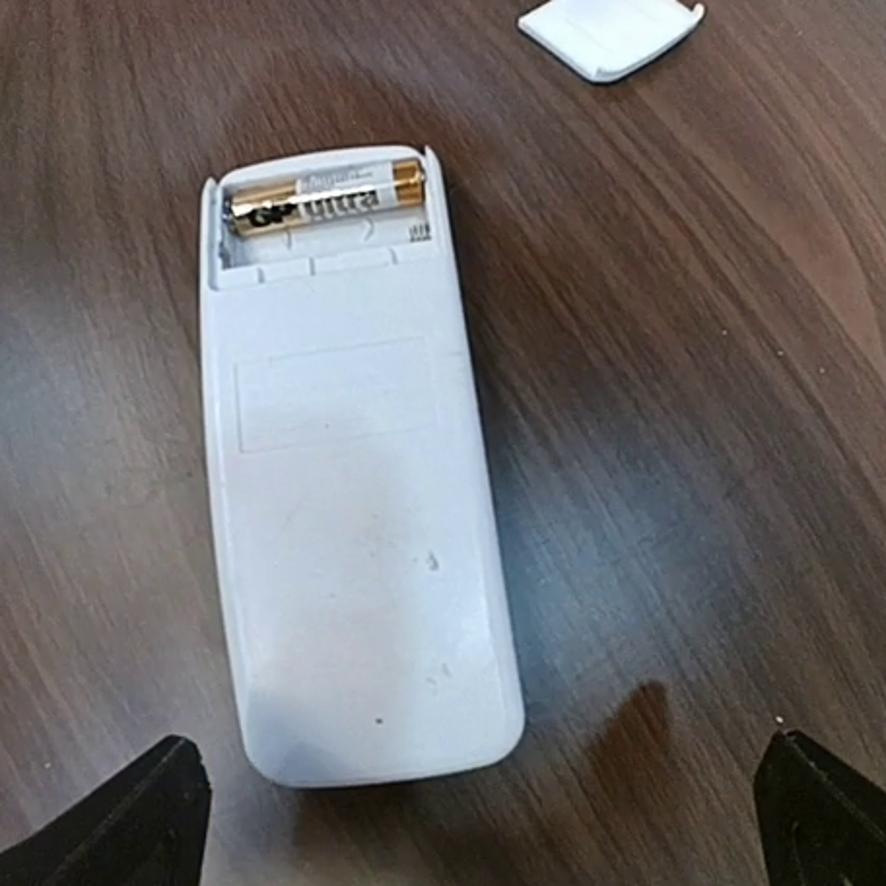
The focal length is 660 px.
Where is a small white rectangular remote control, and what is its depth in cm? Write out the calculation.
Location: (368, 622)
Opposite edges: (210, 489), (483, 448)
Size in the image = sqrt((483 - 210)^2 + (489 - 448)^2) = 276 px
Real size ≈ 5.2 cm
Depth = focal length * real size / size in the image = 660 * 5.2 / 276 = 12.4 cm
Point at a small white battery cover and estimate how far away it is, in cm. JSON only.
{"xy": [609, 24], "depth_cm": 16.4}
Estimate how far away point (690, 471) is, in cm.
14.2
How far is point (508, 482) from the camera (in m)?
0.14
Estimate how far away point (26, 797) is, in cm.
11.6
